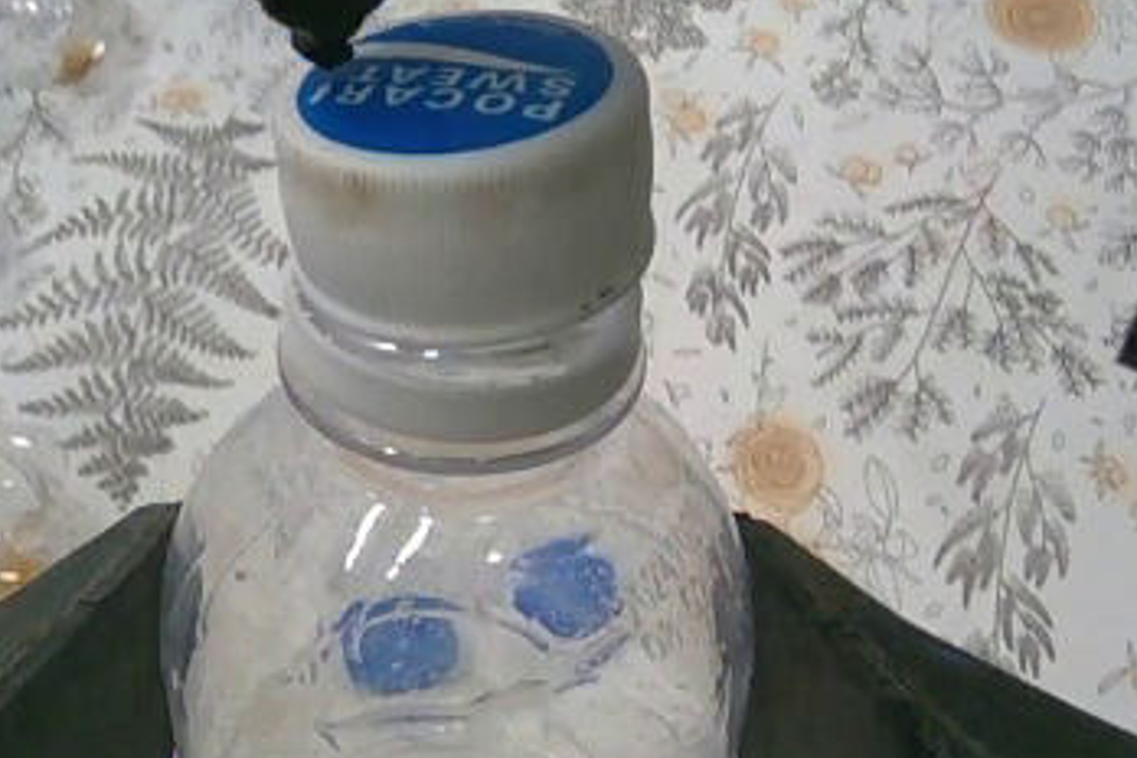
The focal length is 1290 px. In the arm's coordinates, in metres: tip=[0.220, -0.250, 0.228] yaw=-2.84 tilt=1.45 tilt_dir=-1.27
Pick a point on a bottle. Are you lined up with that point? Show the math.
Bottle: at (455, 602)
Going straight down, the gripper lands at: (459, 542)
Gap right in the picture ~ 0.001 m
Gap up in the picture ~ -0.022 m
Picture right, in the arm's axes = (cos(yaw), sin(yaw)) = (cos(-2.84), sin(-2.84)) = (-0.955, -0.297)
Picture up, in the arm's axes = (-sin(yaw), cos(yaw)) = (0.297, -0.955)
Move = gap right * picture right + gap up * picture up = 0.001 * (-0.955, -0.297) + (-0.022) * (0.297, -0.955) = (-0.007, 0.021) m
Target = tip + move = (0.220, -0.250) + (-0.007, 0.021) = (0.213, -0.229) m
Length of the move = sqrt((-0.007)**2 + 0.021**2) = 0.022 m
Lined up (within 0.02 m)? 0.022 >= 0.02, so no
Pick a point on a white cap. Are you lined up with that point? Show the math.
White cap: at (465, 171)
Going straight down, the gripper lands at: (459, 542)
Gap right in the picture ~ 0.005 m
Gap up in the picture ~ -0.006 m (as if seen from straight overhead; perspective puts the point's pixel above the landing spot)
Picture right, in the arm's axes = (cos(yaw), sin(yaw)) = (cos(-2.84), sin(-2.84)) = (-0.955, -0.297)
Picture up, in the arm's axes = (-sin(yaw), cos(yaw)) = (0.297, -0.955)
Move = gap right * picture right + gap up * picture up = 0.005 * (-0.955, -0.297) + (-0.006) * (0.297, -0.955) = (-0.007, 0.004) m
Target = tip + move = (0.220, -0.250) + (-0.007, 0.004) = (0.213, -0.246) m
Length of the move = sqrt((-0.007)**2 + 0.004**2) = 0.008 m
Lined up (within 0.02 m)? 0.008 < 0.02, so yes
